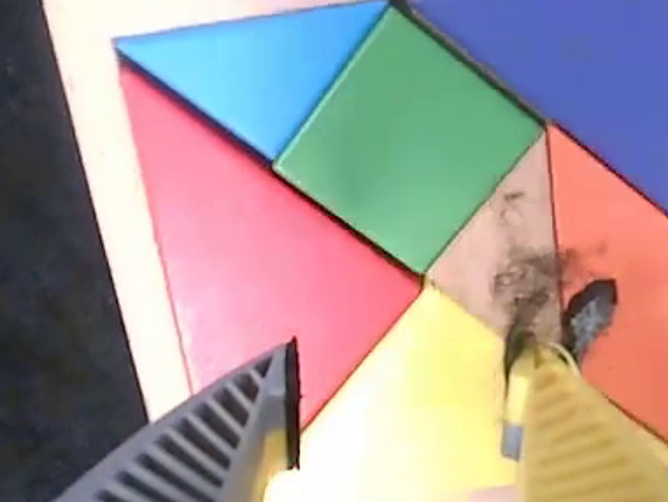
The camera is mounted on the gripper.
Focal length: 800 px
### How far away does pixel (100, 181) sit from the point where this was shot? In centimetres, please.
15.0 centimetres

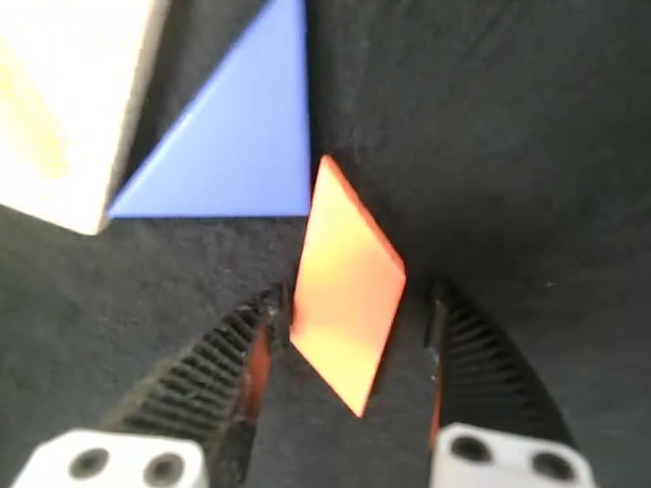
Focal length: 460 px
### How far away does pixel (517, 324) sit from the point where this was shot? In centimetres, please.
12.4 centimetres

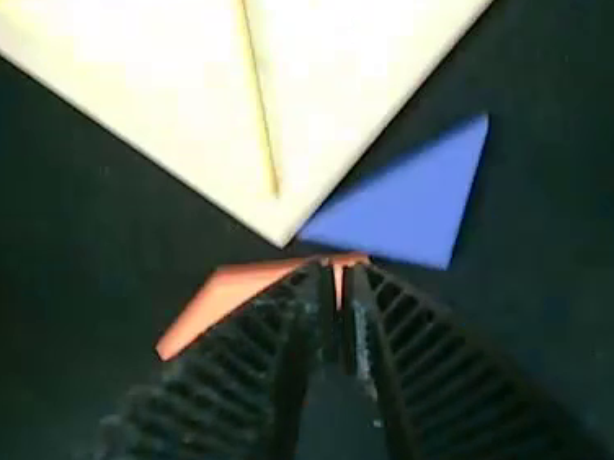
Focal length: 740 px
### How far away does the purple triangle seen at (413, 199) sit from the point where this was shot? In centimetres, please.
22.2 centimetres

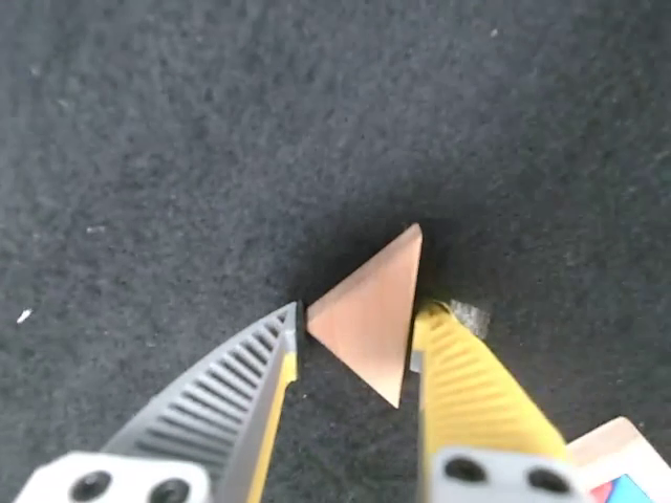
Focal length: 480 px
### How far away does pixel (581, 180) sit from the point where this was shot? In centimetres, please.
9.4 centimetres

